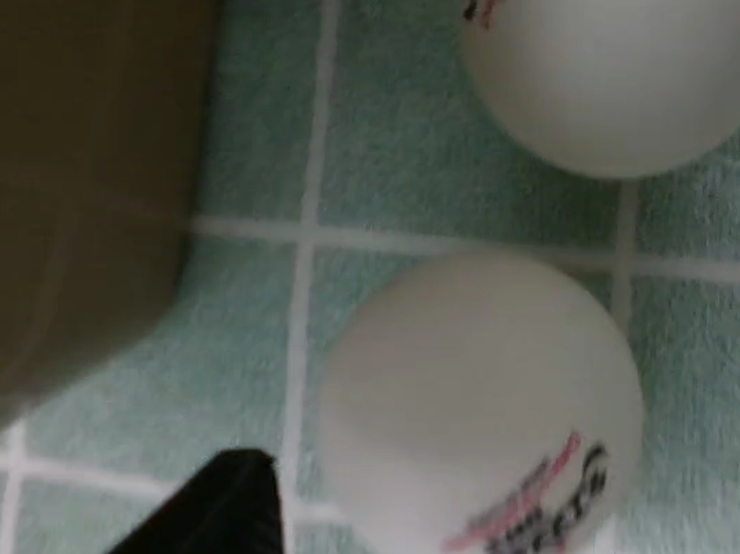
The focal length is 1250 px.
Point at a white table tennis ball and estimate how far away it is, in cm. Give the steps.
Position in the image: (477, 444)
Edges: (387, 285), (569, 552)
Span in the image = √((569 - 387)² + (552 - 285)²) = 323 px
Real span ≈ 4.1 cm
Distance from the camera = focal length · real span / span in the image = 1250 · 4.1 / 323 = 15.9 cm
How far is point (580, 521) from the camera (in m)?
0.153
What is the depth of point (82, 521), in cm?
20.6
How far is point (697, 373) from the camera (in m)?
0.181
